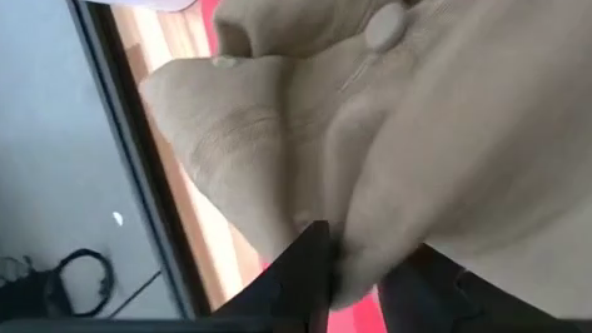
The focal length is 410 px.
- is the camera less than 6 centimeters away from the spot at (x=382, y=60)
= No
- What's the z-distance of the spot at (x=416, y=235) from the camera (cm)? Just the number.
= 9
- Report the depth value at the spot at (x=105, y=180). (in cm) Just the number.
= 166
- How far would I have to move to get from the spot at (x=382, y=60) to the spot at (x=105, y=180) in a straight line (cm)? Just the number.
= 173
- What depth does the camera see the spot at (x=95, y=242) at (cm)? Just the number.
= 177
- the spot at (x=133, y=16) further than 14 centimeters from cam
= Yes
